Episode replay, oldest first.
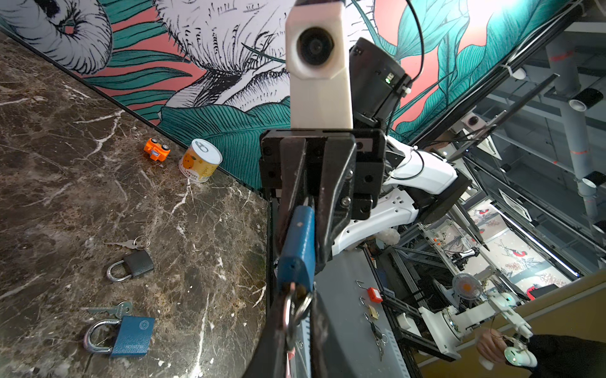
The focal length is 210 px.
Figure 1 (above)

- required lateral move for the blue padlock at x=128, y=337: Left
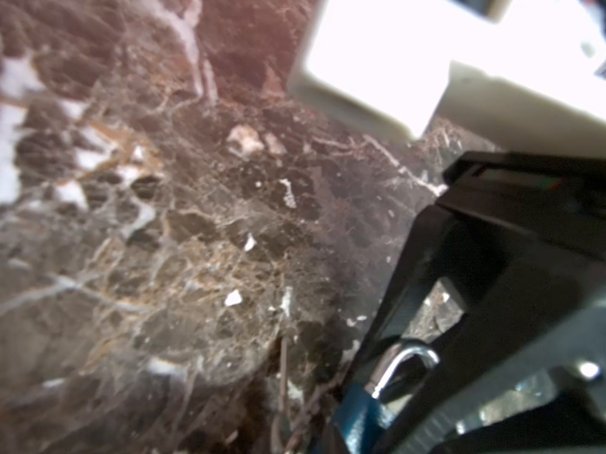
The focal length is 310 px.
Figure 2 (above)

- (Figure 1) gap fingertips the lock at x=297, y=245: 1 inch
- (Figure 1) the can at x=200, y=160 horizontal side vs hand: Left
